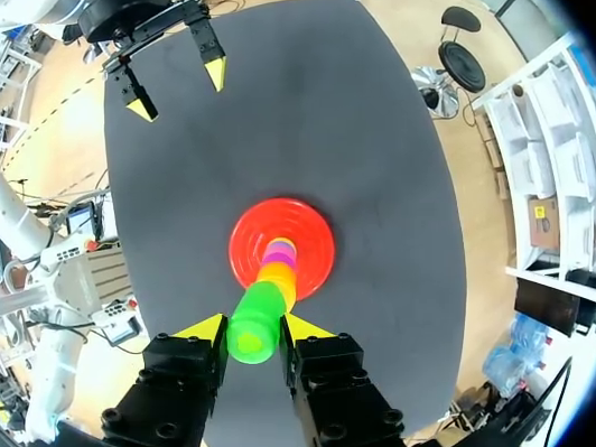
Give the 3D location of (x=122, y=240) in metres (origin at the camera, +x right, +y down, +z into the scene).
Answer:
(-0.353, 0.032, 0.385)

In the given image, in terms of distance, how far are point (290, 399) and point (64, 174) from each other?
2.025 meters

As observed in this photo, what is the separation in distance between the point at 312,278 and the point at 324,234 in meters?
0.072

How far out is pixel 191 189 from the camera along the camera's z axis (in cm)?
38.7

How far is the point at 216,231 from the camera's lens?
388 mm

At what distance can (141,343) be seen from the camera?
3.244 feet

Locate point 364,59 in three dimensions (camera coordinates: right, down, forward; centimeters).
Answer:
(15.1, -33.3, 38.9)

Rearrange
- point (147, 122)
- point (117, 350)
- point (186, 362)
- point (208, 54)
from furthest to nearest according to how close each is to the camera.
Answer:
point (117, 350)
point (147, 122)
point (208, 54)
point (186, 362)

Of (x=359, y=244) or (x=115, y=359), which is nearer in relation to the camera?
(x=359, y=244)

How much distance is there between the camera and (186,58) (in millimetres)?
383

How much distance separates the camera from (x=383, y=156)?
39.0cm

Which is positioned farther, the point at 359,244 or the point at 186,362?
the point at 359,244

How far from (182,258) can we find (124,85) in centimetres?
30.7

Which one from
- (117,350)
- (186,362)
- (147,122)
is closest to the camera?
(186,362)

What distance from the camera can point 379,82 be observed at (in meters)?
0.389

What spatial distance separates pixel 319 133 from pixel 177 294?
390 mm

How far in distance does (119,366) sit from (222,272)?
158.4cm

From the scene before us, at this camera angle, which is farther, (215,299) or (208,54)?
(215,299)

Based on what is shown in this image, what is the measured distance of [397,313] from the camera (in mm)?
394

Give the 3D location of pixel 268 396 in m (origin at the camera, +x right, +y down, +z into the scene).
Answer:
(-0.047, 0.354, 0.391)

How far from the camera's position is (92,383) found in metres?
1.069

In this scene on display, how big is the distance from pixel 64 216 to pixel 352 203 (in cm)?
75.8

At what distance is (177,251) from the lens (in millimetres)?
388
